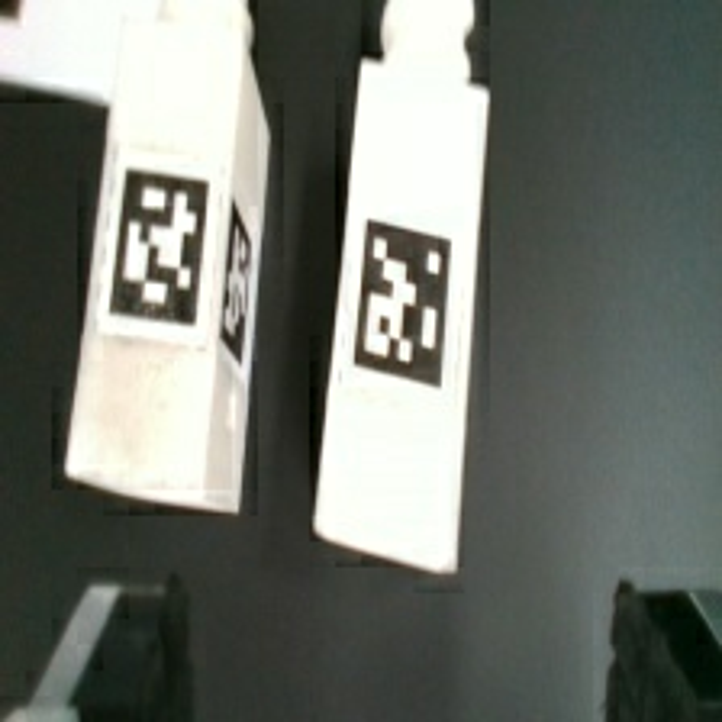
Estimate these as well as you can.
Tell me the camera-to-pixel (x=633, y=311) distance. 14.3 centimetres
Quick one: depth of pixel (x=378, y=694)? 12.8 centimetres
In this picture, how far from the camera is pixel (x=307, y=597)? 13.3 centimetres
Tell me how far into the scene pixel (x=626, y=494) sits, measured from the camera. 13.6 centimetres
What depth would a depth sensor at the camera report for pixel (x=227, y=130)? 12.1 centimetres
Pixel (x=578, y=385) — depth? 14.0 centimetres
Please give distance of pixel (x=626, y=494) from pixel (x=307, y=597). 8.6 centimetres
